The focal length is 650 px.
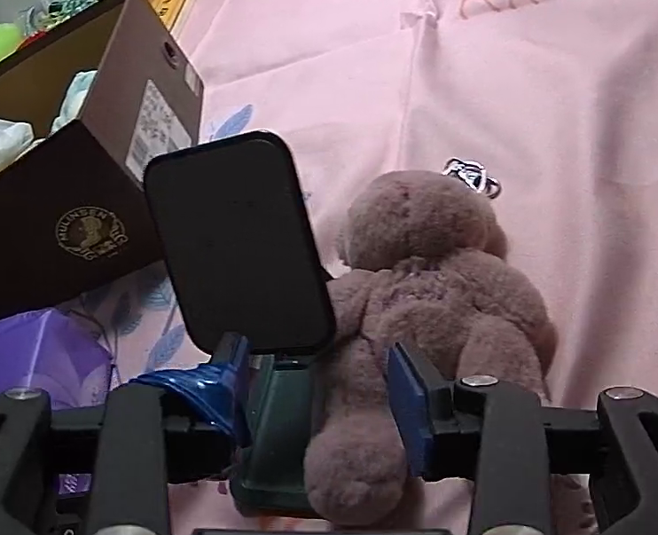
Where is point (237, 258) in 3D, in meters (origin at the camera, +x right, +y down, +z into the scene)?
(-0.035, -0.003, 0.253)

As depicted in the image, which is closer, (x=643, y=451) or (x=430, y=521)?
(x=643, y=451)

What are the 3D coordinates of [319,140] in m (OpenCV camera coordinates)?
(-0.006, -0.082, 0.425)

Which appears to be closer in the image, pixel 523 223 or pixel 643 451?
pixel 643 451

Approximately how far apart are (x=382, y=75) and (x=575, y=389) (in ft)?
0.885

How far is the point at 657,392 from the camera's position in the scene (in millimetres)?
230

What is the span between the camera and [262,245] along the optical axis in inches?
9.68

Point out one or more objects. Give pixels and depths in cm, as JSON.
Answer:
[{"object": "brown plush bear", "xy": [414, 311], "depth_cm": 25.5}, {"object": "phone stand", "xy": [251, 251], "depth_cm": 24.9}]

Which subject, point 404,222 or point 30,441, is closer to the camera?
point 30,441

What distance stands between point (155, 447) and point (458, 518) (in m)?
0.184

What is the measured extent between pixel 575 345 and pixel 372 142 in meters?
0.195

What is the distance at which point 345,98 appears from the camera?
1.449 ft

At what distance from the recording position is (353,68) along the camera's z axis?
0.461 metres

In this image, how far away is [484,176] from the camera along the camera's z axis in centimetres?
33.9

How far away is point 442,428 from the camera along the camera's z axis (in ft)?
0.322

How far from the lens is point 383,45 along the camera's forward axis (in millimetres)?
459

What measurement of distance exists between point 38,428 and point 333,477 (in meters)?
0.159

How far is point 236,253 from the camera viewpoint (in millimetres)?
252
